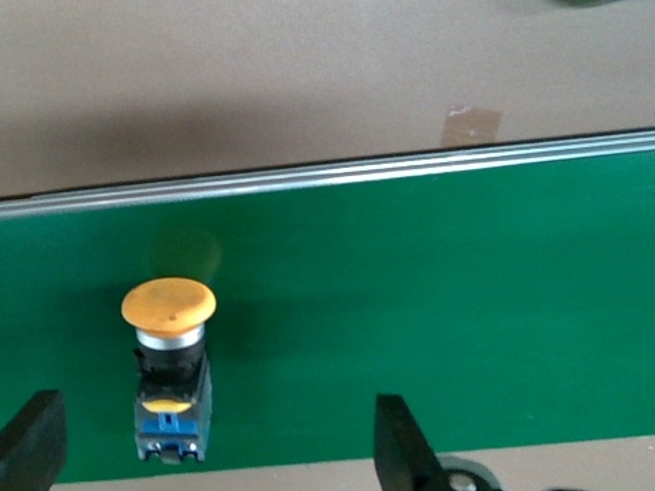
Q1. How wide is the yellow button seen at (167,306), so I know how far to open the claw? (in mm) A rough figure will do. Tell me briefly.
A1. Around 39mm across.

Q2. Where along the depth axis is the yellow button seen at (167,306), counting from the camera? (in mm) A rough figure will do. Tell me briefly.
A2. Somewhere near 222mm.

